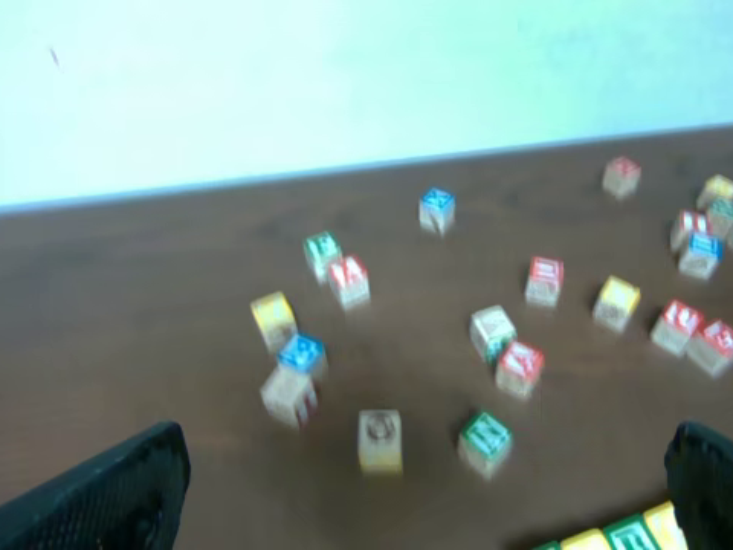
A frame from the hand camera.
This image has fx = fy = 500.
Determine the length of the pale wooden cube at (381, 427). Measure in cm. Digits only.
5
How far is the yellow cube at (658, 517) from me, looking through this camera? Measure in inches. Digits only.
13
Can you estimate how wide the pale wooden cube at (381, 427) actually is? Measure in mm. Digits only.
31
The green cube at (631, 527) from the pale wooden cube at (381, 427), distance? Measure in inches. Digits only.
7
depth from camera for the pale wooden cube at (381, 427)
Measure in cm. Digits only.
37
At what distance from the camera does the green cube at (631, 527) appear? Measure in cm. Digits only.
32
